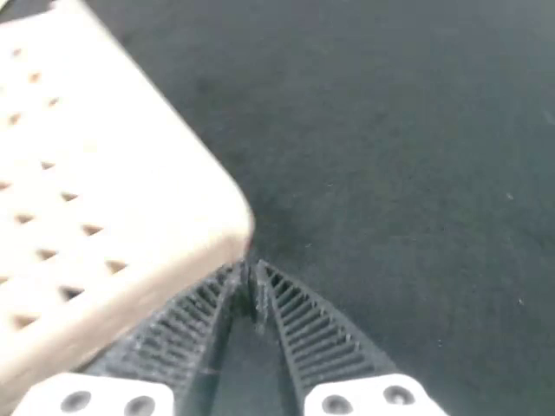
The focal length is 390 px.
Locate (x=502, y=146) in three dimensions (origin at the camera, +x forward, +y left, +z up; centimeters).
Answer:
(25.6, -14.8, 3.6)

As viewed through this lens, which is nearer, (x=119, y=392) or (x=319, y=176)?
(x=119, y=392)

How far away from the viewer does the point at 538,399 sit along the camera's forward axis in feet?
0.648

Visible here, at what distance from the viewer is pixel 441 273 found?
0.217 meters

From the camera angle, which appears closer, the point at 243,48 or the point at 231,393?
the point at 231,393

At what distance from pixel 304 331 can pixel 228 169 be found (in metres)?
0.142

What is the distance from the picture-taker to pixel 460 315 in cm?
20.9

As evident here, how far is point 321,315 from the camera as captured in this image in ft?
0.342

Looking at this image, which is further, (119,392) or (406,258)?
(406,258)

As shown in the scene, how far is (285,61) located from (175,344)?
0.705 ft

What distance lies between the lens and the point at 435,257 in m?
0.220

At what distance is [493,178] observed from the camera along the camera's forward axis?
9.65 inches

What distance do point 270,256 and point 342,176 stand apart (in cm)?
6.6

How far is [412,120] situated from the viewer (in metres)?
0.255

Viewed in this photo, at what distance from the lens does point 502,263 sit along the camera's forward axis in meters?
0.224

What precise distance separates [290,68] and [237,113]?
5.2 centimetres

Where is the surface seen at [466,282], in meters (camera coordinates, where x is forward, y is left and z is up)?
(0.217, -0.106, -0.044)

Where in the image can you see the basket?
[114,191]
